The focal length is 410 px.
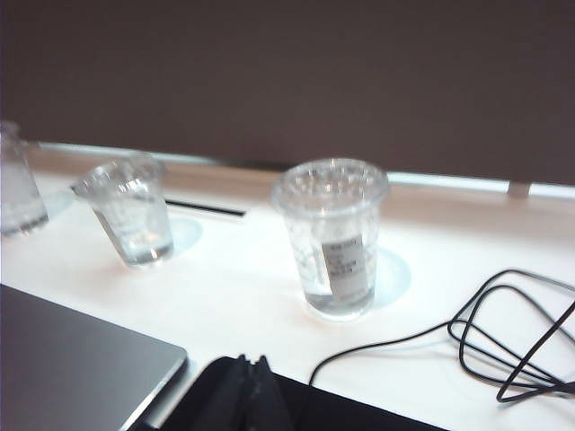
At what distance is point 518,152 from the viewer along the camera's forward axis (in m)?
0.465

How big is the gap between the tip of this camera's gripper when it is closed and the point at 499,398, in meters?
0.236

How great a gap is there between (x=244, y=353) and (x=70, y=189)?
536 mm

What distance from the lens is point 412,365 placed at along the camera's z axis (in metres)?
0.312

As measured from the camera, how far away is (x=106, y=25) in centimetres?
64.8

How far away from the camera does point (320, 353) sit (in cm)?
33.4

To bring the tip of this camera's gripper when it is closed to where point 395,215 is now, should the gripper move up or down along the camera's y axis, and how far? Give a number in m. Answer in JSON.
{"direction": "up", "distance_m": 0.035}

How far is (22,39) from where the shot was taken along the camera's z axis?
0.761 meters

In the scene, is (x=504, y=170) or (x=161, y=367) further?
(x=504, y=170)

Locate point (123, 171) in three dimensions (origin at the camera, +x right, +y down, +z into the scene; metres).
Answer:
(-0.186, -0.046, 0.450)

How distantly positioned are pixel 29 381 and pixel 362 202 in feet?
0.977

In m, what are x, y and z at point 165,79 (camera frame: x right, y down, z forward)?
(-0.202, -0.214, 0.652)

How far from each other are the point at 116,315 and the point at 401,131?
38.9 centimetres

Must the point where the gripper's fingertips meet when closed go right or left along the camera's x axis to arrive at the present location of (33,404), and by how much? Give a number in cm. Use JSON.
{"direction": "left", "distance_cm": 18.4}

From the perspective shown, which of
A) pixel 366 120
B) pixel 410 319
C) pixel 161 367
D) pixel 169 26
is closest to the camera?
pixel 161 367

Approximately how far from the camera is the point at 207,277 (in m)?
0.445

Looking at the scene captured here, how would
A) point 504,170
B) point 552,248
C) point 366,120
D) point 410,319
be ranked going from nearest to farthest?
point 410,319
point 552,248
point 504,170
point 366,120

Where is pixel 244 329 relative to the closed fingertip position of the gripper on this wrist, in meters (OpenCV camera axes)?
(-0.034, 0.067, 0.272)

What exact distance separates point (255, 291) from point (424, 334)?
0.166 metres

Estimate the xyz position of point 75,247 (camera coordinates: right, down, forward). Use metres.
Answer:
(-0.286, 0.044, 0.541)

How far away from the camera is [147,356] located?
33.0 cm

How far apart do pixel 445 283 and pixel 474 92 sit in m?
0.217

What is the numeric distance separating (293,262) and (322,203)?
0.148 meters

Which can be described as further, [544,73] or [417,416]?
[544,73]

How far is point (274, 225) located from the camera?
520mm

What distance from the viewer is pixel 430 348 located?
0.324m

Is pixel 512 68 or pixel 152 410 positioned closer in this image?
pixel 152 410
